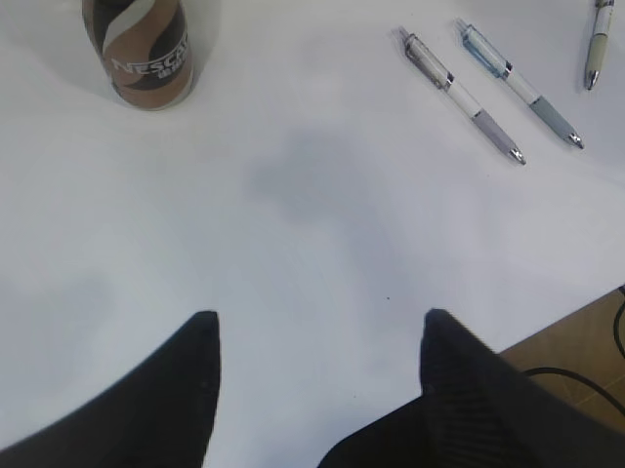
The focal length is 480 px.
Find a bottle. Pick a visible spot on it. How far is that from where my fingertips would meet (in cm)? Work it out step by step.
Where the fingertips would meet: pixel (321, 345), depth ~ 12.0 cm
Bottle: pixel (140, 38), depth ~ 26.6 cm
Forward = object depth - fingertip depth = 26.6 - 12.0 = 14.6 cm
Right of the fingertips ~ -9.7 cm
Down from the fingertips ~ -13.1 cm
Total distance = sqrt(forward**2 + right**2 + down**2) = sqrt(14.6**2 + (-9.7)**2 + (-13.1)**2) = 21.9 cm
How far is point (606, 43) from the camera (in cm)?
42.8
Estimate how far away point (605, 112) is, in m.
0.416
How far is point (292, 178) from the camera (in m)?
0.353
